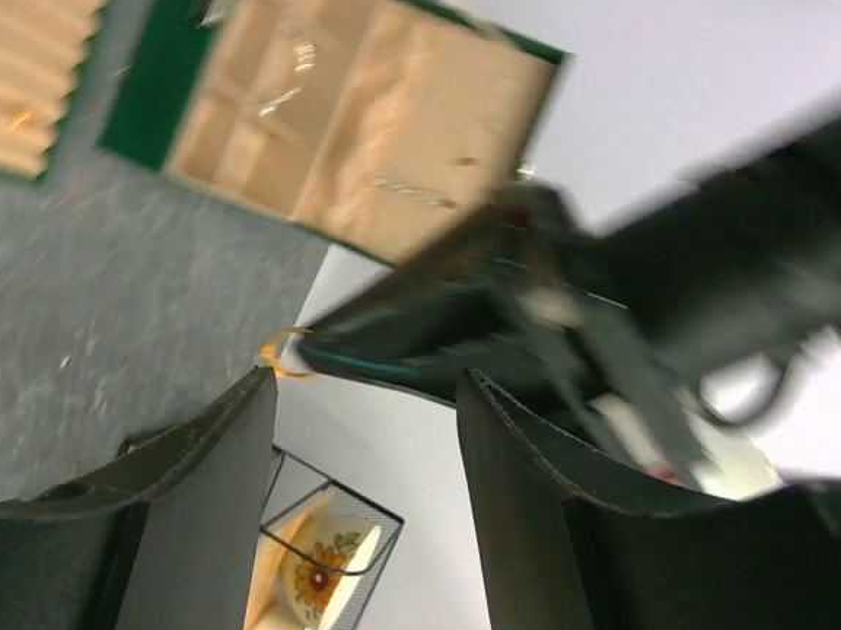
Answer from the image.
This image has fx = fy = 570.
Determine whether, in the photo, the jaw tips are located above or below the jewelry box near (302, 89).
below

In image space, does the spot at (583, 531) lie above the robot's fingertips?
no

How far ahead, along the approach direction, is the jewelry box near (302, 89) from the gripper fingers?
39.0 cm

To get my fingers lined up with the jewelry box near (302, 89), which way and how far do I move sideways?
left 5.7 cm

